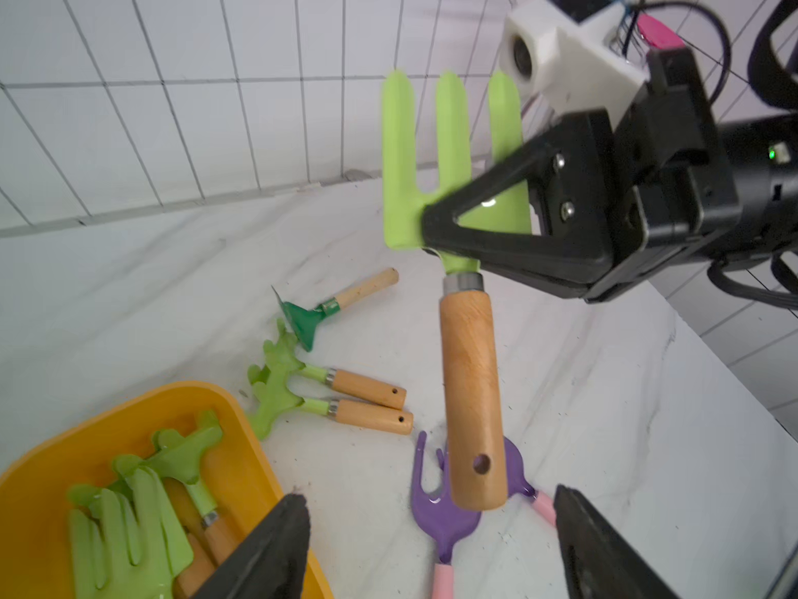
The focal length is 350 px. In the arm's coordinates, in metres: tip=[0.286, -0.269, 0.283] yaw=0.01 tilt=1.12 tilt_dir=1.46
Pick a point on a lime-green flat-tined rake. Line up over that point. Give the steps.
Lime-green flat-tined rake: at (476, 452)
Going straight down, the gripper lands at: (349, 556)
Error right in the picture ≈ 0.023 m
Error up in the picture ≈ 0.018 m
Picture right, in the arm's axes = (cos(yaw), sin(yaw)) = (cos(0.01), sin(0.01)) = (1.000, 0.010)
Picture up, in the arm's axes = (-sin(yaw), cos(yaw)) = (-0.010, 1.000)
Move = error right × picture right + error up × picture up = 0.023 × (1.000, 0.010) + 0.018 × (-0.010, 1.000) = (0.023, 0.018) m
New position = tip + move = (0.286, -0.269) + (0.023, 0.018) = (0.309, -0.251) m
Distance to move = √(0.023² + 0.018²) = 0.029 m
Lined up before the move (within 0.02 m)? 0.029 ≥ 0.02, so no
